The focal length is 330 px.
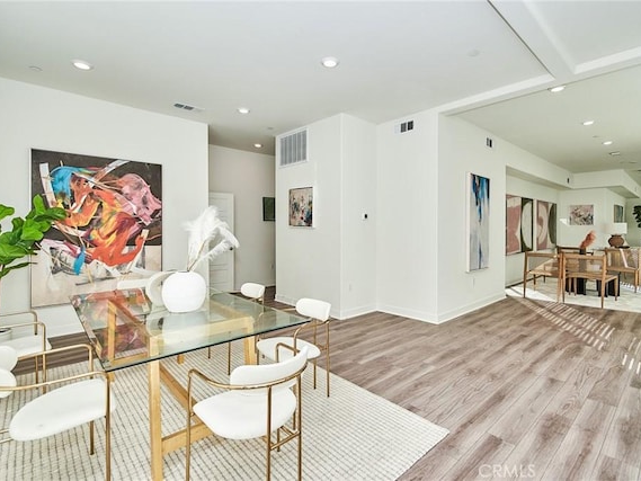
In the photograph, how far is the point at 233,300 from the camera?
288cm

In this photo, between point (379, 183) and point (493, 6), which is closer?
point (493, 6)

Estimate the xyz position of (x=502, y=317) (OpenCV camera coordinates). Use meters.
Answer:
(2.73, 1.14, 4.84)

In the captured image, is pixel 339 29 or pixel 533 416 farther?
pixel 339 29

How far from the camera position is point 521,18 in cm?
245

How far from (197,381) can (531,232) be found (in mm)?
8444

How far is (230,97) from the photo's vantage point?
420cm

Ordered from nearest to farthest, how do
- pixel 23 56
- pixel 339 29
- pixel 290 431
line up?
pixel 290 431, pixel 339 29, pixel 23 56

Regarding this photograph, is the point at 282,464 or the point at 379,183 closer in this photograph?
the point at 282,464

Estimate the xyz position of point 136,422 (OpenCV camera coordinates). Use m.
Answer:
(-1.27, 1.27, 2.34)

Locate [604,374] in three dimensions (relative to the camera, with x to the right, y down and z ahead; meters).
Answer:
(2.60, 1.22, 2.93)

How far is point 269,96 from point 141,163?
202cm

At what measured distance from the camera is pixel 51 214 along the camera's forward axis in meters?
3.39

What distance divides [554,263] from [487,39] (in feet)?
17.9

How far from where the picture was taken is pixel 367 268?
205 inches

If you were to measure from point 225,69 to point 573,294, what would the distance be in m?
7.25

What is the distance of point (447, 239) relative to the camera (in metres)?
4.73

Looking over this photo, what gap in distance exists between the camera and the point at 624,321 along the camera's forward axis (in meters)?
4.54

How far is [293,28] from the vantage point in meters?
2.74

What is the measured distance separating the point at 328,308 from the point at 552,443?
5.51ft

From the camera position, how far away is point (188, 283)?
8.01ft

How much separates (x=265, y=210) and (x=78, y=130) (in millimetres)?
3717

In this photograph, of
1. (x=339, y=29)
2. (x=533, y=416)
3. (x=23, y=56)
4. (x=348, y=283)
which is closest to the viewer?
(x=533, y=416)
